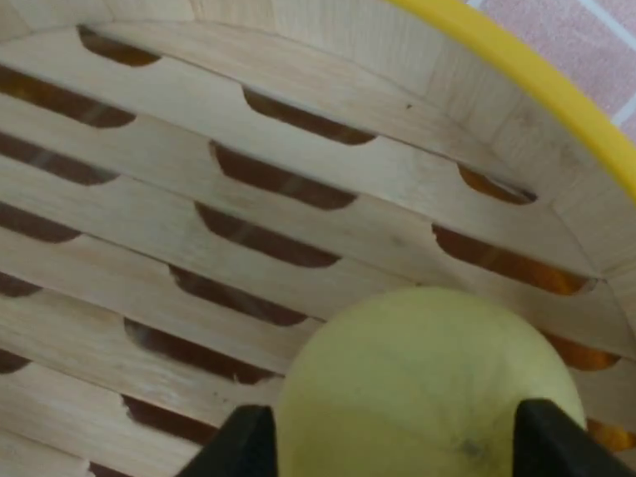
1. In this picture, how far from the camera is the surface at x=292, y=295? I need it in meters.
Approx. 0.161 meters
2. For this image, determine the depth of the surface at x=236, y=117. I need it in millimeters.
Approx. 169 millimeters
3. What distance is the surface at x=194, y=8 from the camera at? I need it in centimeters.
Approx. 16.2 centimeters
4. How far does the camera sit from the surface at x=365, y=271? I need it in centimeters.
Approx. 16.2 centimeters
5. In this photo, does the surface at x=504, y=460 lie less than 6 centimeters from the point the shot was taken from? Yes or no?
No
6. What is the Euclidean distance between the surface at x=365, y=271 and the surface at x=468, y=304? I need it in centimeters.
Approx. 3.8 centimeters
